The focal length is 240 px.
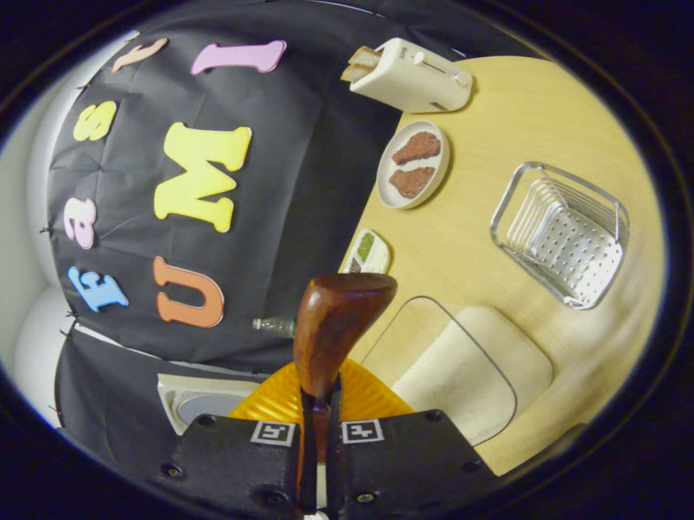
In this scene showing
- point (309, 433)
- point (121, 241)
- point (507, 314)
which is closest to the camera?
point (309, 433)

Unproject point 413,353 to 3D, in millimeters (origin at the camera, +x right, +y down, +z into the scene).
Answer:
(112, 170, 338)

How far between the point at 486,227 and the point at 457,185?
0.103m

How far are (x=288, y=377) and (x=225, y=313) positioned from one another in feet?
2.569

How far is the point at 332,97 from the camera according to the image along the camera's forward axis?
0.494 m

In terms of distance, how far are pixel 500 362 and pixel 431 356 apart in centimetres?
10.9

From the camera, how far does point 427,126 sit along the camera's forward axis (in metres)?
0.364

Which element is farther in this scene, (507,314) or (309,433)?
(507,314)

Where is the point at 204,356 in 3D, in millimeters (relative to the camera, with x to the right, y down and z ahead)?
(-617, 488, 793)

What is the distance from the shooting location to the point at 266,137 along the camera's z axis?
52.6 cm

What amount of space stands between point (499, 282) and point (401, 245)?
23.5cm

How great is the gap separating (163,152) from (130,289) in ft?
2.063

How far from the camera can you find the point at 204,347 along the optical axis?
78.1 cm

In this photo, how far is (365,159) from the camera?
60.5cm

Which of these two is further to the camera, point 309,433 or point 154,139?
point 154,139

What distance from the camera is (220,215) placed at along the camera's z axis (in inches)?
24.13

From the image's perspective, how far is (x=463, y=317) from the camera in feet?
0.821

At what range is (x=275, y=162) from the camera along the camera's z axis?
22.31 inches

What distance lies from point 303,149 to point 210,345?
91.1cm

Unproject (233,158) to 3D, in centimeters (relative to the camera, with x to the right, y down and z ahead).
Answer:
(-31.1, -33.4, 54.1)

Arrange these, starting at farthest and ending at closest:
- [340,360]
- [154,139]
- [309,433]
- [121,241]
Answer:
1. [121,241]
2. [154,139]
3. [340,360]
4. [309,433]

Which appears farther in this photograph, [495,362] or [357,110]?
[357,110]

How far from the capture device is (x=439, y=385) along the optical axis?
236 millimetres
